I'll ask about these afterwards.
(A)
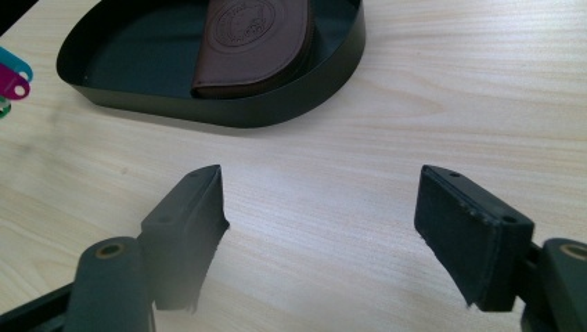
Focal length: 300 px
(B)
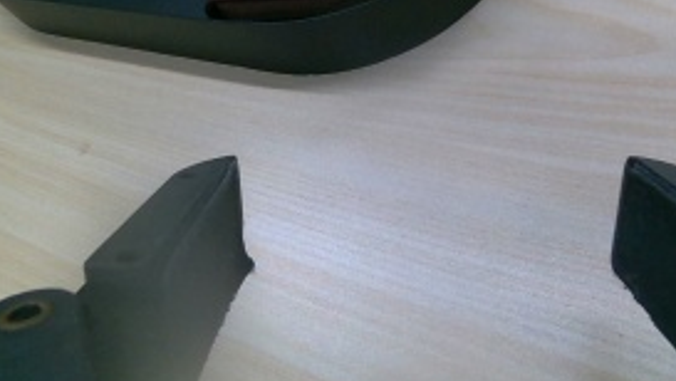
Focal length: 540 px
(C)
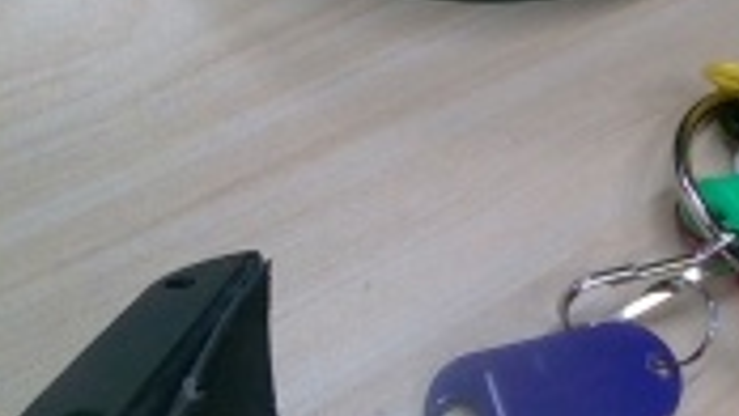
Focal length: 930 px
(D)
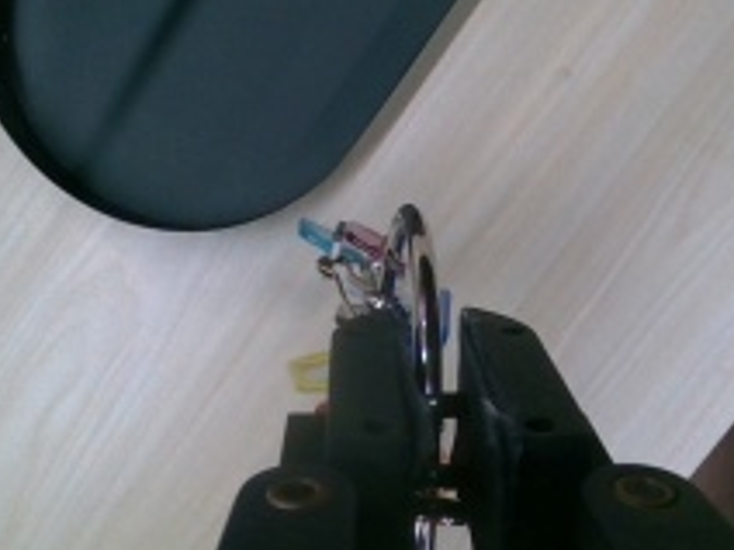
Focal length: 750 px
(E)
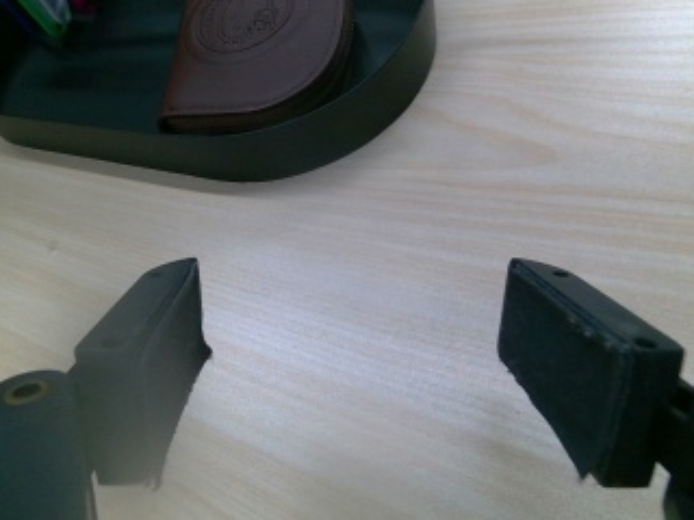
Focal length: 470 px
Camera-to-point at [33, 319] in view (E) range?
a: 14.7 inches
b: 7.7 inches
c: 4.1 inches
b
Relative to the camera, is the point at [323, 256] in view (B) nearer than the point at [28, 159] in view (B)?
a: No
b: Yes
b
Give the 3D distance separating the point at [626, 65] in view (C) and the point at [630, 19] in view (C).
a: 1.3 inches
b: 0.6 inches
b
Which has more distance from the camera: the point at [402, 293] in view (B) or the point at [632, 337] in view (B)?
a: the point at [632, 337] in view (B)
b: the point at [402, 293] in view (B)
b
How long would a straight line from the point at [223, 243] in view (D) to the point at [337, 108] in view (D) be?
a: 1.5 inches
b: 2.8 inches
b
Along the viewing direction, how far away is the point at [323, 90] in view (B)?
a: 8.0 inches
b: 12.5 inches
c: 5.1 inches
a
